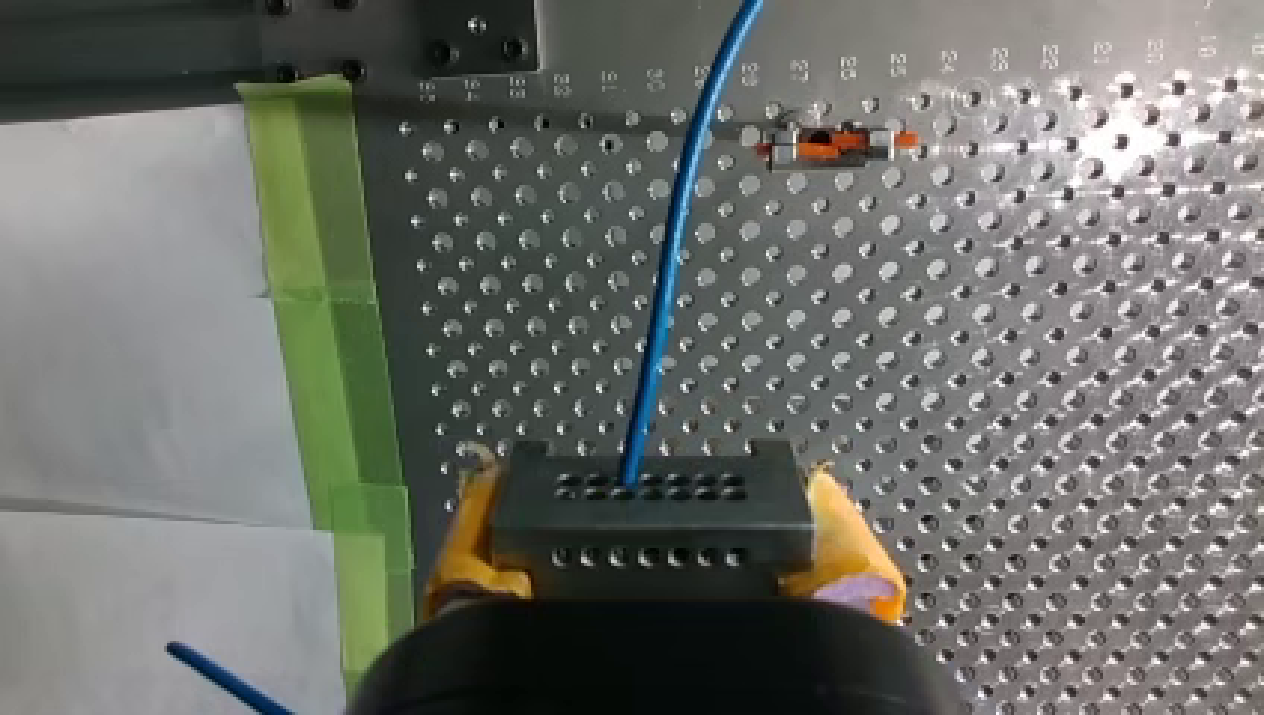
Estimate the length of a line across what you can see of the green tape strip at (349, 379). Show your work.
Physical size ≈ 5.0 cm
Edges: (289, 389), (386, 374)
Size in pixels = sqrt((386 - 289)^2 + (389 - 374)^2) = 98 px
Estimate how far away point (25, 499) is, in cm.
48.1
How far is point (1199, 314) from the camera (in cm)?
38.5
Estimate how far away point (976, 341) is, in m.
0.40
